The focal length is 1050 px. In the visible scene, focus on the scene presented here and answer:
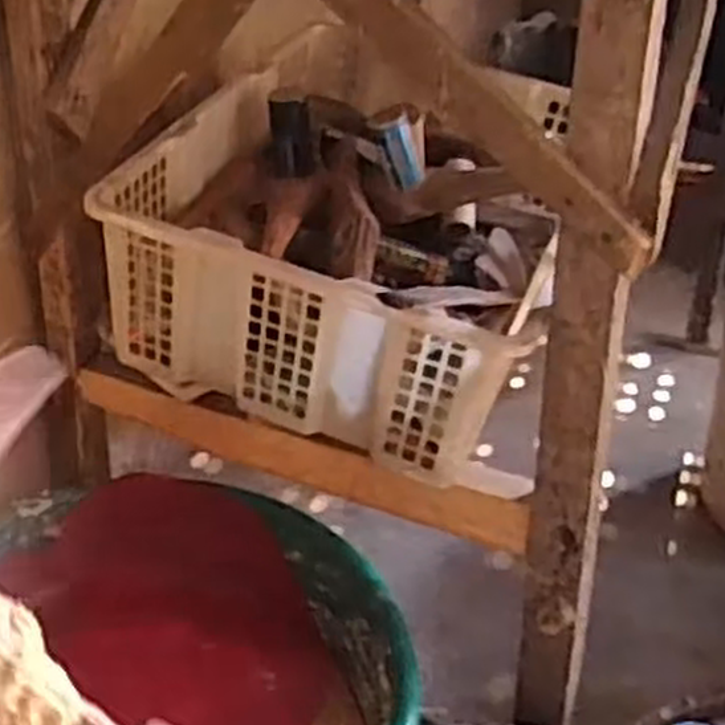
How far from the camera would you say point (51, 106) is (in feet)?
2.737

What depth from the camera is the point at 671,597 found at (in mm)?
1125

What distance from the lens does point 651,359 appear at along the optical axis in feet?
5.123

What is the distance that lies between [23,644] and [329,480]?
0.612 m

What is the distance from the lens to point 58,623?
3.094 feet

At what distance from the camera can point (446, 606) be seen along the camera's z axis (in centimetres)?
111.2

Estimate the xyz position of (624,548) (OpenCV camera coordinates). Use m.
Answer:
(0.275, 0.196, 1.195)

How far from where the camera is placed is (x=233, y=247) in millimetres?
768

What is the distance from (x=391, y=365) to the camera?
2.586 feet

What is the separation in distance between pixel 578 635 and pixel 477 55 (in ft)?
5.766

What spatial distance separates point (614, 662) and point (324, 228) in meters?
0.481

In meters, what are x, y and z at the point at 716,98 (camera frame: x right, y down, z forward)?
(0.458, -0.349, 1.436)

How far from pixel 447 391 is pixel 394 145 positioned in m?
0.291

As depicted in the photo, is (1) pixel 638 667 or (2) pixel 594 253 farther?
(1) pixel 638 667

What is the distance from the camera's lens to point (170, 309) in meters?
0.832

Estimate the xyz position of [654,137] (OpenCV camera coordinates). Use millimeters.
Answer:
(182, -144, 689)

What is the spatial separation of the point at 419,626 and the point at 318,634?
16.4 centimetres

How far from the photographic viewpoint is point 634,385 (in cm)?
149.5

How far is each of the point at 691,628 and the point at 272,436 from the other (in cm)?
47.3

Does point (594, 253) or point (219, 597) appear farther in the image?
point (219, 597)
